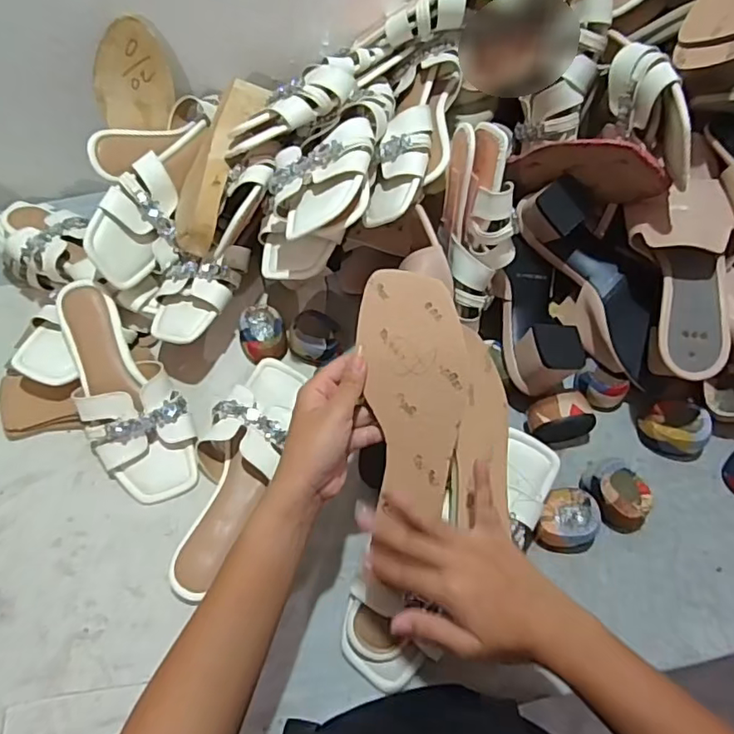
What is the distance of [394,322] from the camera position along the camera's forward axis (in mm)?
421

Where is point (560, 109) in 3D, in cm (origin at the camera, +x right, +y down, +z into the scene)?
(19.5, -25.9, 54.5)

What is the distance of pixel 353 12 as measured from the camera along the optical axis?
605 mm

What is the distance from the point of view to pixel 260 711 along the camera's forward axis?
0.48 metres

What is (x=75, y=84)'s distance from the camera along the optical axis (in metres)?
0.62

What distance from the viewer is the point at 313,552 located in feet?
1.79

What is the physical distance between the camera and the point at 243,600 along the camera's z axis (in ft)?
1.18

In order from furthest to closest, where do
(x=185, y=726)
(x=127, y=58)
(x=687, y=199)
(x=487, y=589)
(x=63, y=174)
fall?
(x=63, y=174) > (x=127, y=58) > (x=687, y=199) > (x=487, y=589) > (x=185, y=726)

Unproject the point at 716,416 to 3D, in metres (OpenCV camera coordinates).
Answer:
(0.351, 0.049, 0.565)

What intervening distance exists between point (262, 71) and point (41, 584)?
0.60 meters

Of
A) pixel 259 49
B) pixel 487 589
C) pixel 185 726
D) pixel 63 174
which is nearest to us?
pixel 185 726

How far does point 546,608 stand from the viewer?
0.37 metres

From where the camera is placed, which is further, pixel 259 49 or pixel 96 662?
pixel 259 49

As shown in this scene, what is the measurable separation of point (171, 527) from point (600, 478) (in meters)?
0.41

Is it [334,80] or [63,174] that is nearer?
[334,80]

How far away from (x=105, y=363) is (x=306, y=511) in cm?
32.8

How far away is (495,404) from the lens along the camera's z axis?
1.677 feet

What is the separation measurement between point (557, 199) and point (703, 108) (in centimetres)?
15.3

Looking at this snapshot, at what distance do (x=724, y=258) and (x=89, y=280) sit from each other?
0.63 m

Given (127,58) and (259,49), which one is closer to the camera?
(127,58)

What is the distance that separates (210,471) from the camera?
0.57 m

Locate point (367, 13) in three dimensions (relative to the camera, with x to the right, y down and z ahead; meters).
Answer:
(0.000, -0.401, 0.606)

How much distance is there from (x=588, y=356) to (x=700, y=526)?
0.19m
